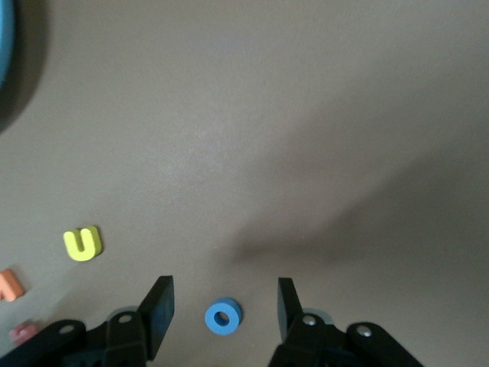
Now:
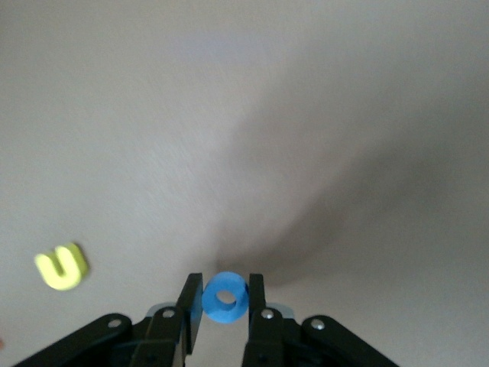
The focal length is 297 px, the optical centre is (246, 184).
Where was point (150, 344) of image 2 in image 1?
on the gripper
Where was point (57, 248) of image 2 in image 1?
[81, 229]
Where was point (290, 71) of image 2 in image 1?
[292, 122]
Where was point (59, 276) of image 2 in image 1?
[79, 250]
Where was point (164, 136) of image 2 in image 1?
[181, 155]
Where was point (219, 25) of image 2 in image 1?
[240, 74]
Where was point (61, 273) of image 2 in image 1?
[81, 248]
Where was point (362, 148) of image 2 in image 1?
[339, 196]
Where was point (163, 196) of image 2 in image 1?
[172, 203]
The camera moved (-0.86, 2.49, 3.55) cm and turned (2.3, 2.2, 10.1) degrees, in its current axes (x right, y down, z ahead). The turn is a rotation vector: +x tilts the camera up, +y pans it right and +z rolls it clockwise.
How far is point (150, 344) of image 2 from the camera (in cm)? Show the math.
In image 1: it moves with the camera, so can't triangulate
Estimated depth ~ 9.4 cm
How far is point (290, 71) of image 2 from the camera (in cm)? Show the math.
In image 1: (292, 122)
Lens distortion: small
Corrected for the turn = (292, 122) rotated by (-2.3, -2.2, -10.1) degrees = (270, 129)
Disparity in y = 129 - 71 = 58 px
Pixels from centre = 129 - 184 = -55 px
Depth = (focal length * move down - pixels from centre * move ahead) / disparity = (297 * 2.49 - (-55) * 3.55) / 58 = (739.53 - (-195.25)) / 58 = 934.78 / 58 = 16.1 cm
